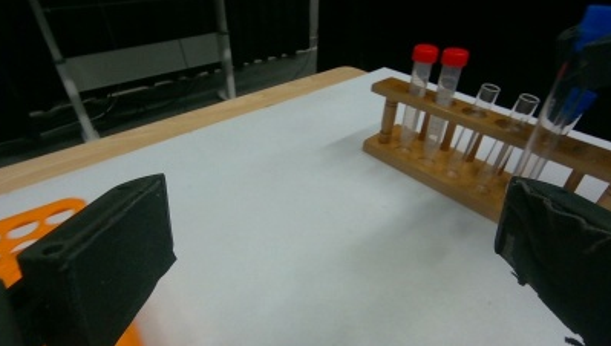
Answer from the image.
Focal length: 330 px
1. distance camera the wooden rack at (437, 170)
Report lengths in cm. Round it. Answer in a sentence.
The wooden rack at (437, 170) appears at a camera distance of 35 cm.
2. How far are the wooden rack at (437, 170) and the spot at pixel (264, 51) from each other, in cm? Round it. Answer in a sentence.
The distance from the wooden rack at (437, 170) to the spot at pixel (264, 51) is 231 cm.
3. Judging from the image, how far is the spot at pixel (244, 182) from the spot at pixel (127, 68), in cm? Round it. Reply in plain English.
Straight-line distance, the spot at pixel (244, 182) to the spot at pixel (127, 68): 152 cm.
